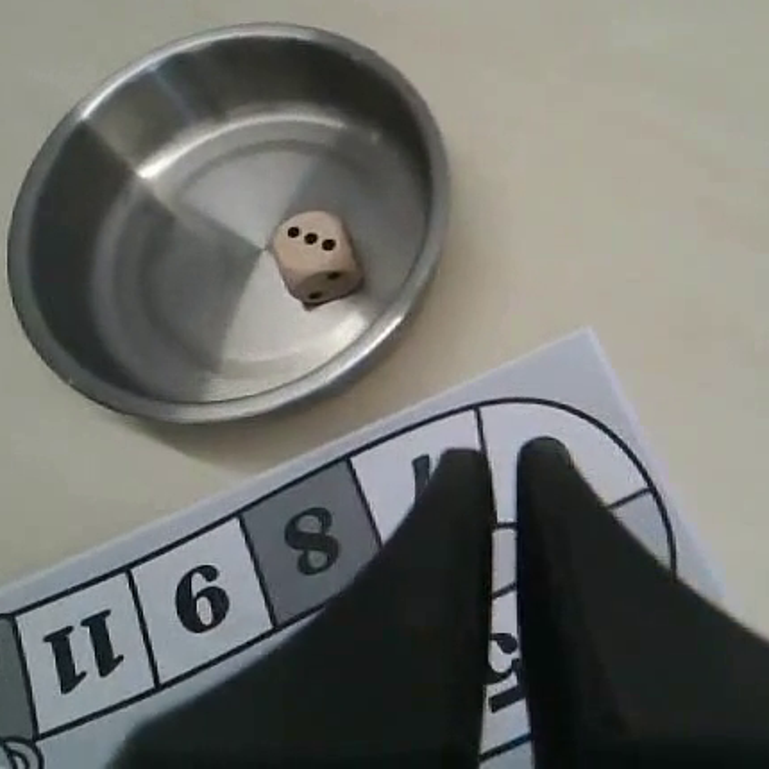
Would cropping away the left half of the photo leave the part of the bowl at x=152, y=299 in it?
=> no
Suppose two grippers wait at opposite side edges of the image. Which one, left or right, has the shorter reach to the bowl at x=152, y=299?
=> left
A slot cut to match the width of the die at x=312, y=245 is used for the bowl at x=152, y=299. Is the slot too wide or too narrow for it?
=> too narrow
